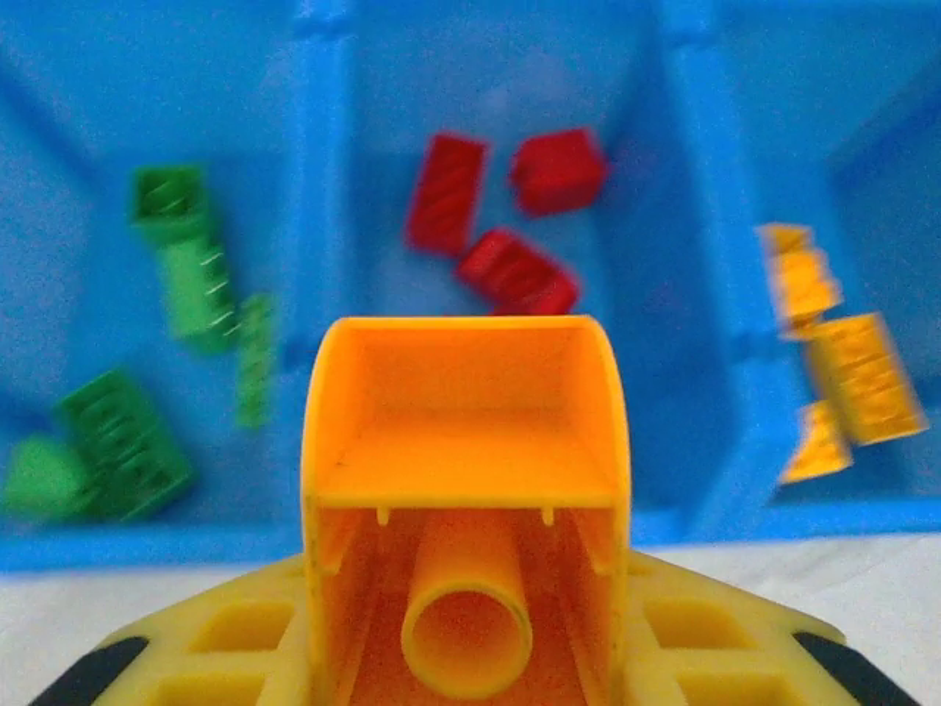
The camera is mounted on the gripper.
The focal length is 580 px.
Q1. What is the true length of the yellow-orange lego brick at pixel column 850, row 352, not its size in pixels in m?
A1. 0.064 m

Q2. How far off is the yellow-orange lego brick at pixel column 850, row 352 from the green brick at pixel column 171, row 212 in m?
A2. 0.348 m

Q3. will need to grip the green brick at pixel column 171, row 212, how wide is it
(in m)
A3. 0.034 m

Q4. How broad is the yellow-orange lego brick at pixel column 850, row 352 in m?
A4. 0.040 m

Q5. camera to the yellow-orange lego brick at pixel column 850, row 352 distance pls
(in m)
A5. 0.294 m

